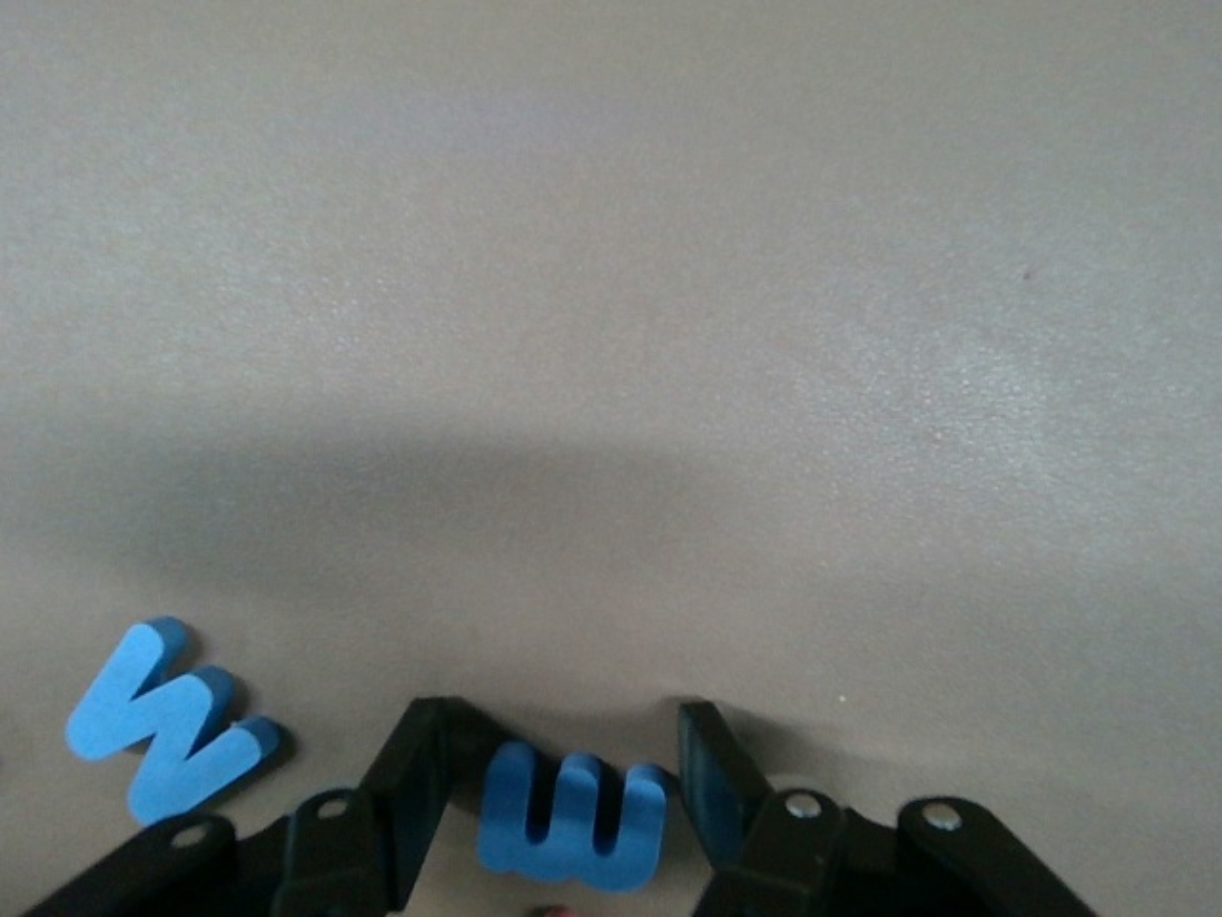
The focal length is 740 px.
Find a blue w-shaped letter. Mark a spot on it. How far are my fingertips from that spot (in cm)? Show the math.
Where the fingertips would meet: at (566, 730), depth ≈ 16.4 cm
Blue w-shaped letter: at (125, 707), depth ≈ 15.2 cm
Ahead = object depth - fingertip depth = 15.2 - 16.4 = -1.2 cm
Right of the fingertips ≈ -9.1 cm
Down from the fingertips ≈ -0.9 cm
Straight-line distance = √(ahead² + right² + down²) = √((-1.2)² + (-9.1)² + (-0.9)²) = 9.2 cm
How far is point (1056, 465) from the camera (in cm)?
14.6
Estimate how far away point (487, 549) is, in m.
0.15
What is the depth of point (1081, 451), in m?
0.14
